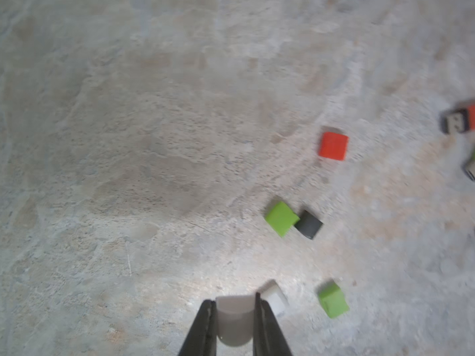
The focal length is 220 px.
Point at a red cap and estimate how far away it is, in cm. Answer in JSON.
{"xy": [334, 145], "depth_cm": 15.3}
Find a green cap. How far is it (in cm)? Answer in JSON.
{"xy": [280, 217], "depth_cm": 15.3}
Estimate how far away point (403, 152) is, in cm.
16.4
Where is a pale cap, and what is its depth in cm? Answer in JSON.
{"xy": [234, 321], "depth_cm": 8.0}
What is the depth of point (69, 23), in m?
0.131
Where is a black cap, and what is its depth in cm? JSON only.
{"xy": [308, 224], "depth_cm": 15.6}
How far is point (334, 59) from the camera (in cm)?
15.0
